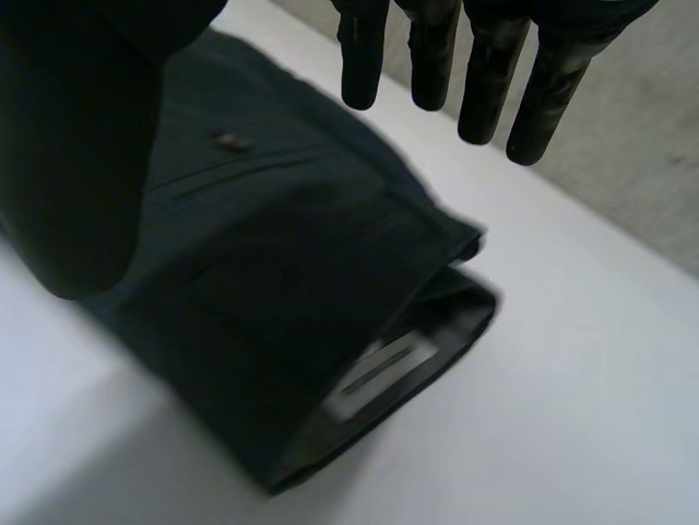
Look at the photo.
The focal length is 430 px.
deeper of the point at (x=525, y=172) and the point at (x=303, y=21) - the point at (x=303, y=21)
